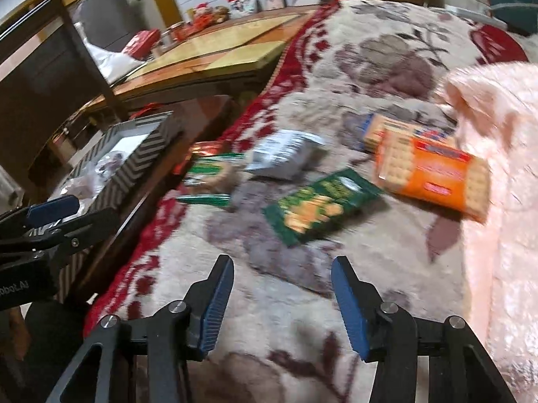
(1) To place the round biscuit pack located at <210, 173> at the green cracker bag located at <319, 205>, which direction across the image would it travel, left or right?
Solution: right
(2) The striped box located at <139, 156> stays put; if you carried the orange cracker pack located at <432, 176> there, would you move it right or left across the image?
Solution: left
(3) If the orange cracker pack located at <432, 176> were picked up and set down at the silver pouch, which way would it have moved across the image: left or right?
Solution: left
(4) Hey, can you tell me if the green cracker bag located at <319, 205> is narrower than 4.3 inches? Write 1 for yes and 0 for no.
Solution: 1
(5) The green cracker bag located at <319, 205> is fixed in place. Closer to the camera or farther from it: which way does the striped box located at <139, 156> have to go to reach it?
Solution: closer
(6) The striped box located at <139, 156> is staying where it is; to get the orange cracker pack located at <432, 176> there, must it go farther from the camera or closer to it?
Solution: farther
